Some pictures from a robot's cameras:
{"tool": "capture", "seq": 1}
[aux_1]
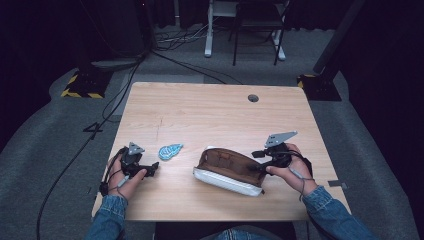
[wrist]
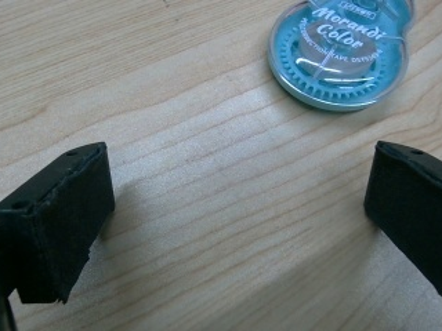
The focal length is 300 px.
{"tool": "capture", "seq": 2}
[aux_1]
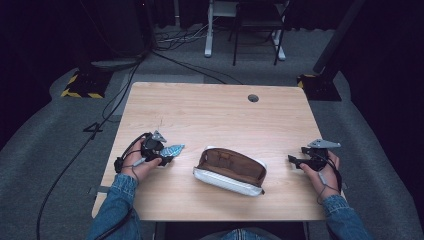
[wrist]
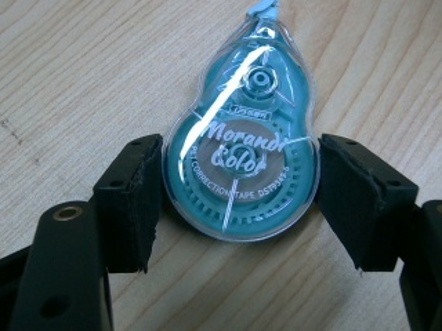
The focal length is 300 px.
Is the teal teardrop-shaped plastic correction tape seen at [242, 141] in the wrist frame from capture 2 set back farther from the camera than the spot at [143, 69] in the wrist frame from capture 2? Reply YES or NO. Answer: NO
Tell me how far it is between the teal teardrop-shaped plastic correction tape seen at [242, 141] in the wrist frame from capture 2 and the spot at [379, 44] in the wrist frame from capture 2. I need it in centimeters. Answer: Straight-line distance, the teal teardrop-shaped plastic correction tape seen at [242, 141] in the wrist frame from capture 2 to the spot at [379, 44] in the wrist frame from capture 2: 8.2 cm.
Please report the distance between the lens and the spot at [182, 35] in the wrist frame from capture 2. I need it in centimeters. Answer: The camera is separated from the spot at [182, 35] in the wrist frame from capture 2 by 12.2 cm.
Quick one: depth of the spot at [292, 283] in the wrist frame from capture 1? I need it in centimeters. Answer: The camera sees the spot at [292, 283] in the wrist frame from capture 1 at a depth of 8.7 cm.
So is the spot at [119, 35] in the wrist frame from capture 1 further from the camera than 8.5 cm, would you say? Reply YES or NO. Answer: YES
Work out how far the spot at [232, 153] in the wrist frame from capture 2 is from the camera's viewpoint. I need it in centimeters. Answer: The spot at [232, 153] in the wrist frame from capture 2 has a depth from the camera of 8.5 cm.
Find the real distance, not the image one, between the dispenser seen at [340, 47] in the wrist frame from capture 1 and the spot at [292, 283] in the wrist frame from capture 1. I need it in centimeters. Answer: A straight line from the dispenser seen at [340, 47] in the wrist frame from capture 1 to the spot at [292, 283] in the wrist frame from capture 1 would be 8.0 cm long.
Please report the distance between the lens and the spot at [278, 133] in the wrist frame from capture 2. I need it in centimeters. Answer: Along the camera's viewing axis, the spot at [278, 133] in the wrist frame from capture 2 is 8.8 cm out.
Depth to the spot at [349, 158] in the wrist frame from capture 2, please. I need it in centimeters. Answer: From the lens, the spot at [349, 158] in the wrist frame from capture 2 is about 7.8 cm away.
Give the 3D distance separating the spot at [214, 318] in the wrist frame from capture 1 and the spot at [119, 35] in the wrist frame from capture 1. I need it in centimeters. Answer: Taking depth into account, the spot at [214, 318] in the wrist frame from capture 1 and the spot at [119, 35] in the wrist frame from capture 1 are 11.5 cm apart.
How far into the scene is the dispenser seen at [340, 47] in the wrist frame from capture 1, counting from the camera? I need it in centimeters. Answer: Along the camera's viewing axis, the dispenser seen at [340, 47] in the wrist frame from capture 1 is 10.4 cm out.
